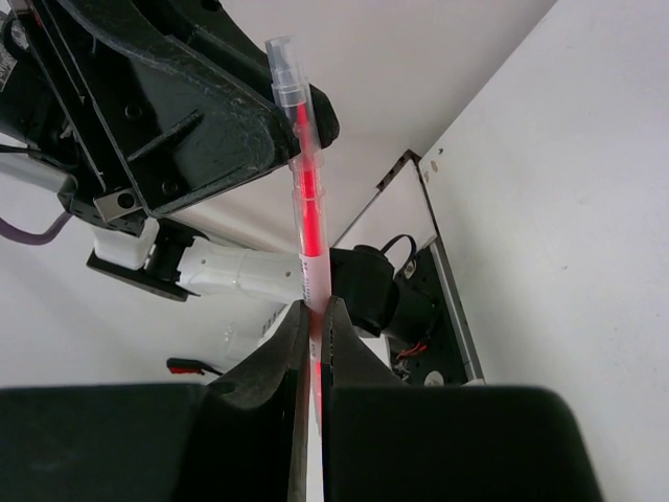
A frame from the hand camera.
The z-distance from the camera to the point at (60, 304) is 92.5 cm.
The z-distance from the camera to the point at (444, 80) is 60.7 cm.
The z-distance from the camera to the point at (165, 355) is 108.0 cm.
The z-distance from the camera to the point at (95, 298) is 91.3 cm.
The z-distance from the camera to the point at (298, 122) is 10.7 cm.
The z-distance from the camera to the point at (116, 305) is 93.7 cm.
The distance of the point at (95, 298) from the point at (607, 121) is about 97.8 cm.
